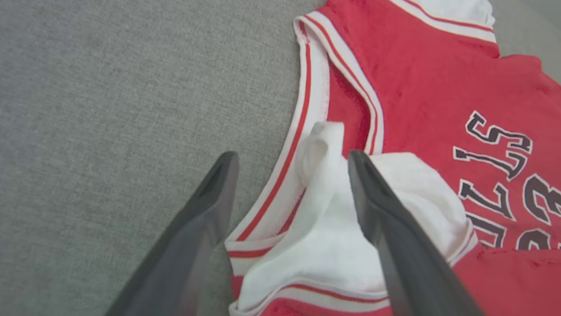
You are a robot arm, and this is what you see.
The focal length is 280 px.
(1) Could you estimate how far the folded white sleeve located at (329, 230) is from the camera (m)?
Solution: 0.129 metres.
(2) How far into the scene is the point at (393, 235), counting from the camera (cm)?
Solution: 7.2 centimetres.
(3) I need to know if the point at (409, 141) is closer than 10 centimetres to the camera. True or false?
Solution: False.
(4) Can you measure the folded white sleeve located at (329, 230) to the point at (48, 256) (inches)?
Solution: 4.9 inches.
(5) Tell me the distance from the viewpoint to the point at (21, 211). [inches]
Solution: 4.8 inches.
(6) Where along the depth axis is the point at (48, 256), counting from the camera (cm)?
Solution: 12.3 centimetres.
